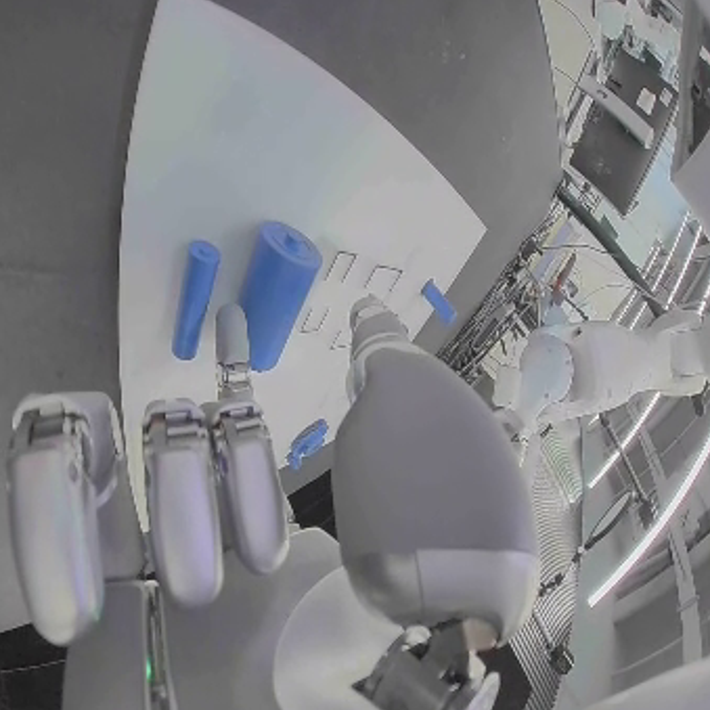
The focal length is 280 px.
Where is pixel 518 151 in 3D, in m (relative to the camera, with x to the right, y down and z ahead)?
(0.203, -0.193, 0.284)

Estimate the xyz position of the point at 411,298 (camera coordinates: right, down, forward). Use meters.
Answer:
(0.064, -0.050, 0.314)

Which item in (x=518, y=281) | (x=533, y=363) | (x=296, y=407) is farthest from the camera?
(x=518, y=281)

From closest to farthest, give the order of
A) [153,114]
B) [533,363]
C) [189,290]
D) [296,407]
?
[153,114] < [189,290] < [296,407] < [533,363]

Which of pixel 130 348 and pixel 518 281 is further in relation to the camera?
pixel 518 281

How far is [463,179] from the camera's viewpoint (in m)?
0.238

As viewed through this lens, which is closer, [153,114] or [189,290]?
[153,114]

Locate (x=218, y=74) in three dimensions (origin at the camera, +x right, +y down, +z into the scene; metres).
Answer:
(-0.045, -0.082, 0.075)

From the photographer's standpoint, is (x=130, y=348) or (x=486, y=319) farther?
(x=486, y=319)

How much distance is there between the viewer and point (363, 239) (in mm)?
193

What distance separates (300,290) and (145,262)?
7.2 cm

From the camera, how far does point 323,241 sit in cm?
16.7

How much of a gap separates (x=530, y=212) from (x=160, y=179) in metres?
0.608

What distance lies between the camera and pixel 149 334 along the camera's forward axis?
0.120m

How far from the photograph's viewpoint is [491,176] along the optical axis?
274mm

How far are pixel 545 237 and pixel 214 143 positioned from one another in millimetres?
829

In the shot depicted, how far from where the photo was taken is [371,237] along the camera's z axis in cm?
19.8

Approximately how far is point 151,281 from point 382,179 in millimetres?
141

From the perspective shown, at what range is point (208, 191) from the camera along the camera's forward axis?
101mm

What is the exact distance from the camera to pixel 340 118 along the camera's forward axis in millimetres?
122

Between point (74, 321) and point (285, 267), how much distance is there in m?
0.101

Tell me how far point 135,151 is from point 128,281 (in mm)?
48

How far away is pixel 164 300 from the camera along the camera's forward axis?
11.6 centimetres
